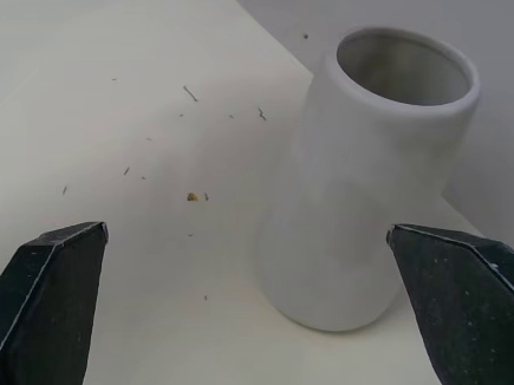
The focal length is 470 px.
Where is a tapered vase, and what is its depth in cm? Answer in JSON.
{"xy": [368, 180], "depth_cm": 18.4}
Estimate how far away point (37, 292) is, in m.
0.067
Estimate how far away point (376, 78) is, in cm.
20.1
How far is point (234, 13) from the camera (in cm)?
49.4
